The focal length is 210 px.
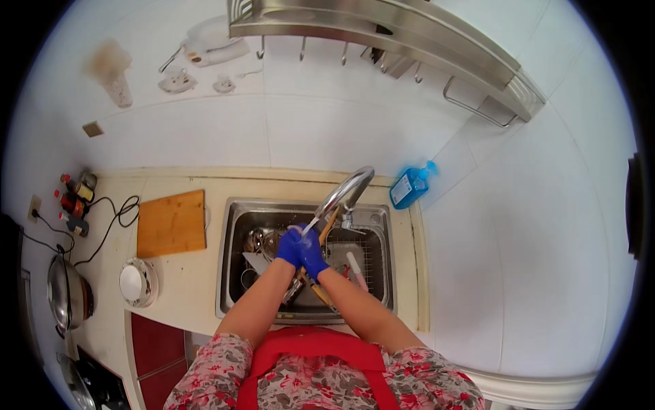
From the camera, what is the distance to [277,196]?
29.59 inches

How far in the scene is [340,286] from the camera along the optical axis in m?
0.423

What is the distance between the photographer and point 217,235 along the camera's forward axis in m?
0.664

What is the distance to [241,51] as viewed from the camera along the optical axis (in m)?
0.317

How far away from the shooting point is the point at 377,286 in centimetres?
73.2

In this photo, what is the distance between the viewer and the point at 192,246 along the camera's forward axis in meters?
0.621

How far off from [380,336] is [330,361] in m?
0.133

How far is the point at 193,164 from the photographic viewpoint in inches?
27.52

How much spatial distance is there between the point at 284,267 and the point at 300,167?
411mm

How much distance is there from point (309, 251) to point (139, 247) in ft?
2.259

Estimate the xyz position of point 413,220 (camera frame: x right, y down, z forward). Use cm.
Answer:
(36.1, 5.4, 77.6)

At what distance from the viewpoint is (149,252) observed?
0.579m

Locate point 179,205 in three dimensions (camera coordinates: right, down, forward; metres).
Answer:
(-0.535, -0.007, 0.659)

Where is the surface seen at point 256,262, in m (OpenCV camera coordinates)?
(-0.252, 0.214, 0.764)

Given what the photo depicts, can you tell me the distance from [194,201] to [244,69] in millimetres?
521

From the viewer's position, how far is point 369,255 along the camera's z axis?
2.654ft

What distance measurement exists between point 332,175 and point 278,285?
0.476m

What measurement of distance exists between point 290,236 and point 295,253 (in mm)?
47
